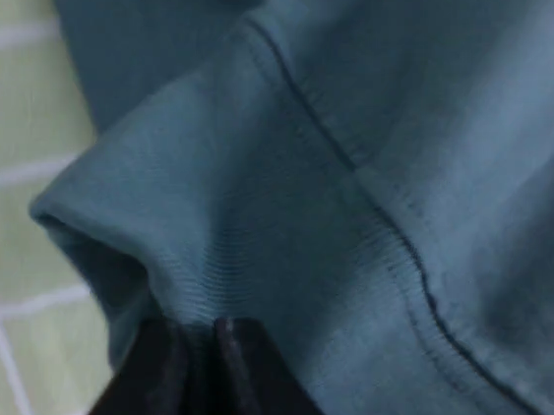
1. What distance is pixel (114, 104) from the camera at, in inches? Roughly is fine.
The distance between the lens and pixel (114, 104) is 8 inches.
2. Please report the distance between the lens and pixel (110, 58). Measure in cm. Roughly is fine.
Seen from the camera, pixel (110, 58) lies at a depth of 21 centimeters.
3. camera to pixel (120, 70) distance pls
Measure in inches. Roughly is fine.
The estimated depth of pixel (120, 70) from the camera is 8 inches.
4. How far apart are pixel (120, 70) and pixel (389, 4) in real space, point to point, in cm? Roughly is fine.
The segment joining pixel (120, 70) and pixel (389, 4) has a length of 7 centimeters.
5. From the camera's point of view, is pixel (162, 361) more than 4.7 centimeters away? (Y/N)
Y.
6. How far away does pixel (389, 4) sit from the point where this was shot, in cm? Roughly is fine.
The camera sees pixel (389, 4) at a depth of 18 centimeters.
